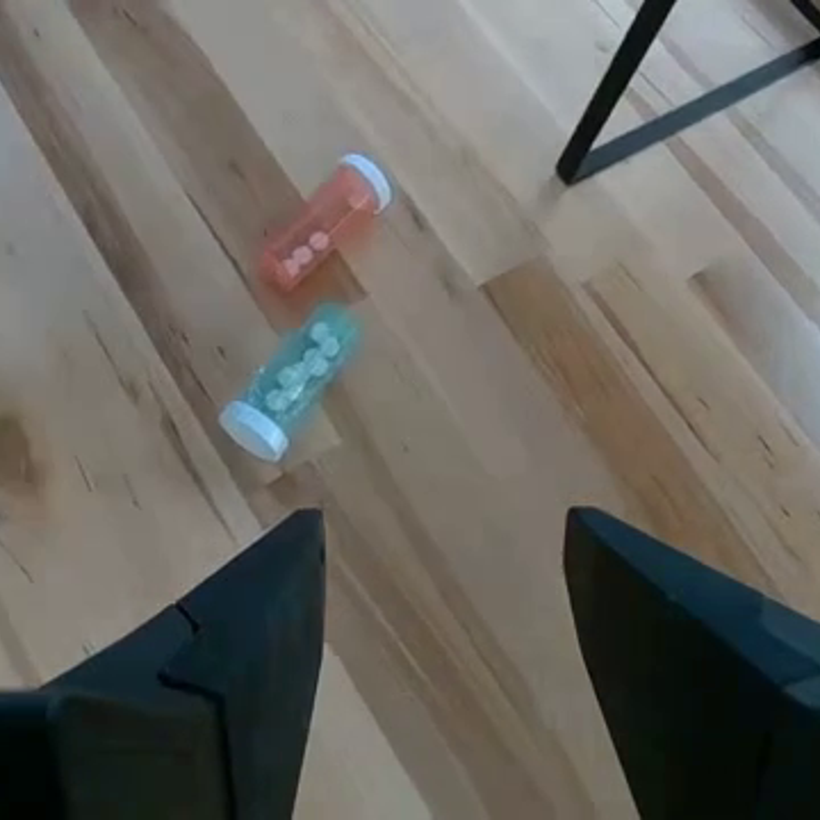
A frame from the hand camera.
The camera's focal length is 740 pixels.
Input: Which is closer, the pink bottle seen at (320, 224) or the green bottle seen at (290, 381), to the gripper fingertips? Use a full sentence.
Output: Of the pink bottle seen at (320, 224) and the green bottle seen at (290, 381), the manipulator's fingertips sit nearer to the green bottle.
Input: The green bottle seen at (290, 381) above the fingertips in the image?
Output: Yes.
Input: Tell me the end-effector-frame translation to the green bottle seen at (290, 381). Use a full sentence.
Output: Using the gripper's own axes, the move from the fingertips to the green bottle seen at (290, 381) is 4.8 cm left, 3.1 cm down and 17.1 cm forward.
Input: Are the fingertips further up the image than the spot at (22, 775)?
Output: Yes.
